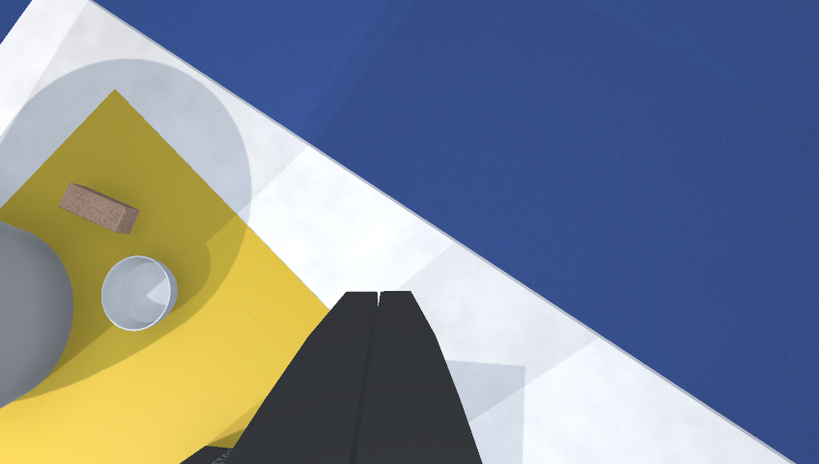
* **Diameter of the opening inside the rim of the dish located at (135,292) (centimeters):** 5.1cm
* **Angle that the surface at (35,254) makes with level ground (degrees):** 76°
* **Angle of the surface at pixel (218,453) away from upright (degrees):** 0°
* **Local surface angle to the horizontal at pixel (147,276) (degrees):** 0°
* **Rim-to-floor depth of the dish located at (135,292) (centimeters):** 1.2cm
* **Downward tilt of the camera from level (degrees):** 82°
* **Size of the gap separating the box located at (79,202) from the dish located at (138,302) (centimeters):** 2.1cm
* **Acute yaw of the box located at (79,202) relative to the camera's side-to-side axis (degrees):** 22°
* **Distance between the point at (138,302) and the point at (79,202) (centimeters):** 8.5cm
